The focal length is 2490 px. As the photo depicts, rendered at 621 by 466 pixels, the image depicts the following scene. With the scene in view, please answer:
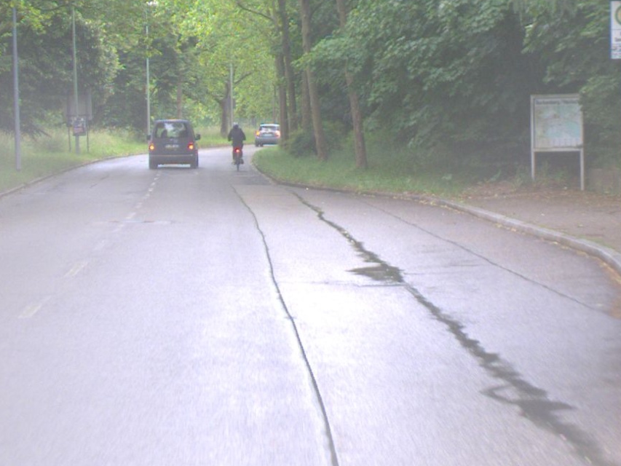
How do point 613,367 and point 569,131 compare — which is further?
point 569,131

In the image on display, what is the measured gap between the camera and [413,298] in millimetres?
23011

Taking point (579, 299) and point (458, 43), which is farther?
point (458, 43)

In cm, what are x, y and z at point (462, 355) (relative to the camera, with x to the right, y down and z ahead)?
(107, 86, 1756)

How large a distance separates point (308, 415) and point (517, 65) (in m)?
38.4

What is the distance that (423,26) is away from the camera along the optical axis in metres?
54.1

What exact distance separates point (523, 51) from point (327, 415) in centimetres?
3631

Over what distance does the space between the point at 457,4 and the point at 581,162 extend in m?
4.10

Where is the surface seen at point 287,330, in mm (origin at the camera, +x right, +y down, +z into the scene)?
(-178, 744, 19208)

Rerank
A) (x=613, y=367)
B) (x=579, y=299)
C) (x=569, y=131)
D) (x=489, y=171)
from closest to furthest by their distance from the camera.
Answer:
1. (x=613, y=367)
2. (x=579, y=299)
3. (x=569, y=131)
4. (x=489, y=171)

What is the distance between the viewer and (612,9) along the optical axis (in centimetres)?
4313

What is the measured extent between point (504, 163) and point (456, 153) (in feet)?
25.2

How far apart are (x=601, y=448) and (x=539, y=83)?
1553 inches

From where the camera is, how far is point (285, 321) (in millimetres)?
20281

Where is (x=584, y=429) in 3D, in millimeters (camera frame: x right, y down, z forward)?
(1452, 1033, 13277)

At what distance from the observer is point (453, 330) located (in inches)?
767

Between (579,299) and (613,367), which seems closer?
(613,367)

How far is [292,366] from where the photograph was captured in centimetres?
1645

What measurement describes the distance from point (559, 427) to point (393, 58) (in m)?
47.1

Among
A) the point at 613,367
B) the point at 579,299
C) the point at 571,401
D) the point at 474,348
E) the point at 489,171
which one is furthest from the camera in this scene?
the point at 489,171

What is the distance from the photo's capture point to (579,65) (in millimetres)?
44127

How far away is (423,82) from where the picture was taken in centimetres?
5969

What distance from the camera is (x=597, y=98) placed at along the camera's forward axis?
162ft
